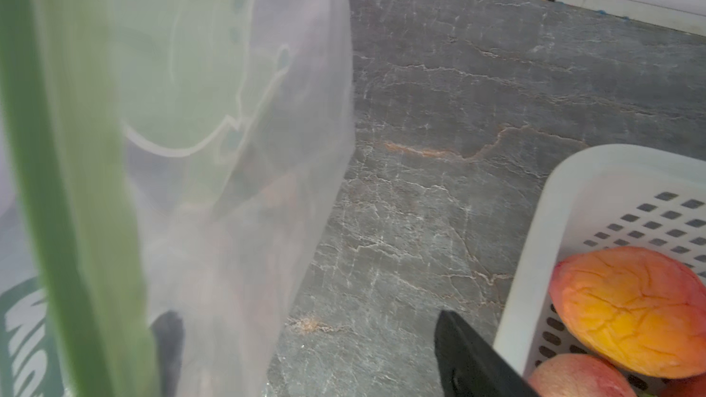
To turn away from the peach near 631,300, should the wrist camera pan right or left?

left

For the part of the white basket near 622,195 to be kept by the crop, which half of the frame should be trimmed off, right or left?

left

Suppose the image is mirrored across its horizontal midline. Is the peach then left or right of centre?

right

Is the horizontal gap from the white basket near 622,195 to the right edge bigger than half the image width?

no

